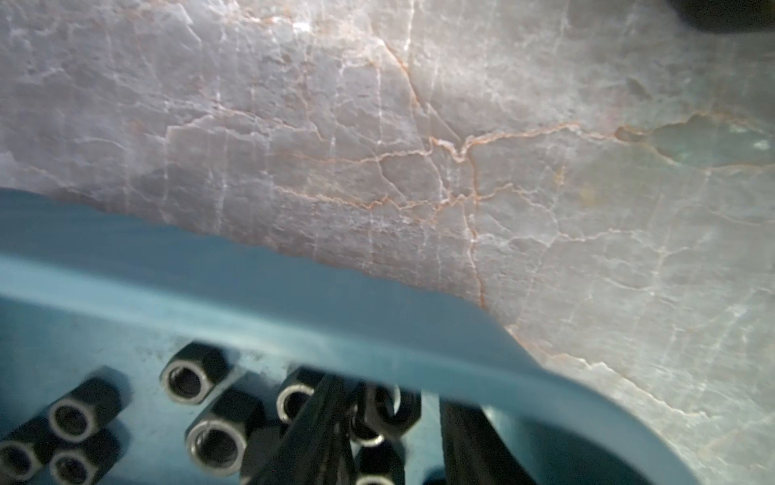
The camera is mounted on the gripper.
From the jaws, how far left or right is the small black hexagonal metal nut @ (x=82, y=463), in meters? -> 0.118 m left
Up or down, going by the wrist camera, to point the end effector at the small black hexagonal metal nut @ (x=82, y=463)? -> down
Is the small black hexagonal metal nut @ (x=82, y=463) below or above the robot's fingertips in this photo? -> below
